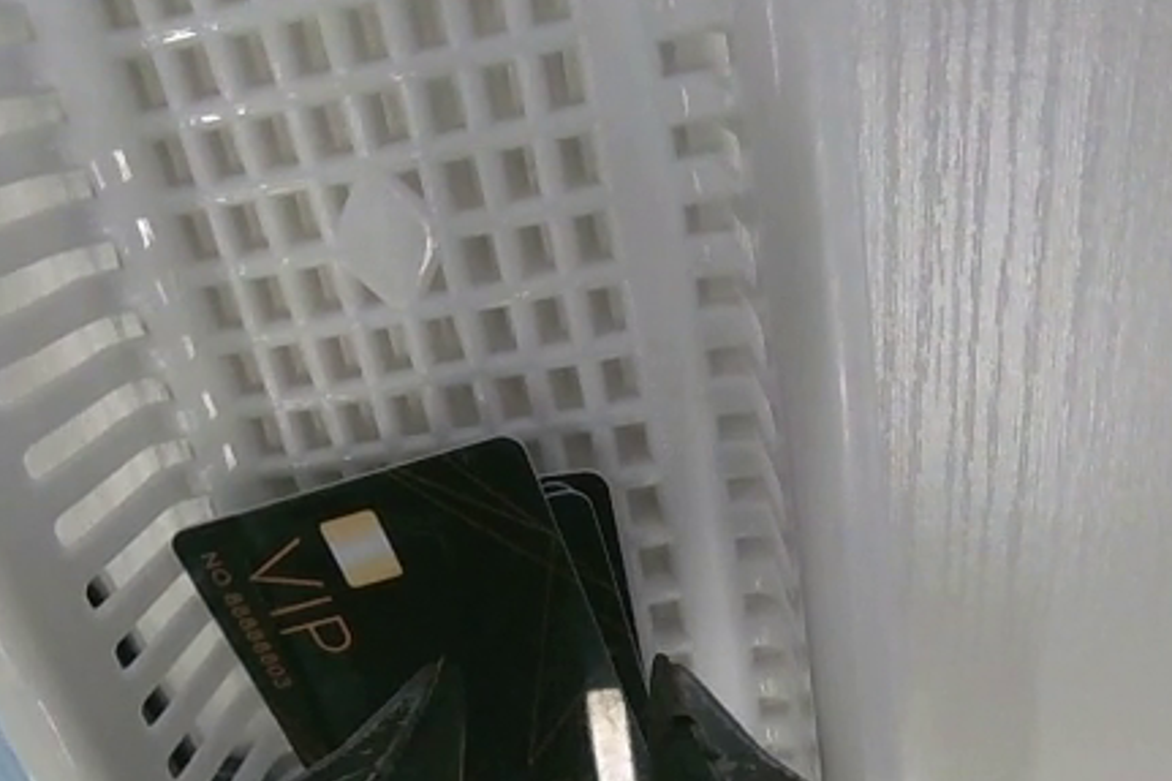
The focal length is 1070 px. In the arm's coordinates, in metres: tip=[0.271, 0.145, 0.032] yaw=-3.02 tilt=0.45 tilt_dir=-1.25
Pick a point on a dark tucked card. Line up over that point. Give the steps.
Dark tucked card: pixel (338, 586)
Spot straight below the gripper: (561, 655)
Offset right in the picture ≈ -0.032 m
Offset up in the picture ≈ 0.010 m
Picture right, in the arm's axes = (cos(yaw), sin(yaw)) = (cos(-3.02), sin(-3.02)) = (-0.993, -0.121)
Picture up, in the arm's axes = (-sin(yaw), cos(yaw)) = (0.121, -0.993)
Move = offset right * picture right + offset up * picture up = -0.032 * (-0.993, -0.121) + 0.010 * (0.121, -0.993) = (0.033, -0.006) m
New position = tip + move = (0.271, 0.145) + (0.033, -0.006) = (0.304, 0.139) m
Length of the move = sqrt(0.033^2 + (-0.006)^2) = 0.034 m
Lined up before the move (within 0.02 m)? 0.034 >= 0.02, so no
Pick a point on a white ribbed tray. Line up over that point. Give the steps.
White ribbed tray: pixel (156, 202)
Spot straight below the gripper: (561, 655)
Offset right in the picture ≈ -0.054 m
Offset up in the picture ≈ 0.062 m
Picture right, in the arm's axes = (cos(yaw), sin(yaw)) = (cos(-3.02), sin(-3.02)) = (-0.993, -0.121)
Picture up, in the arm's axes = (-sin(yaw), cos(yaw)) = (0.121, -0.993)
Move = offset right * picture right + offset up * picture up = -0.054 * (-0.993, -0.121) + 0.062 * (0.121, -0.993) = (0.061, -0.055) m
New position = tip + move = (0.271, 0.145) + (0.061, -0.055) = (0.332, 0.090) m
Length of the move = sqrt(0.061^2 + (-0.055)^2) = 0.082 m
Lined up before the move (within 0.02 m)? 0.082 >= 0.02, so no
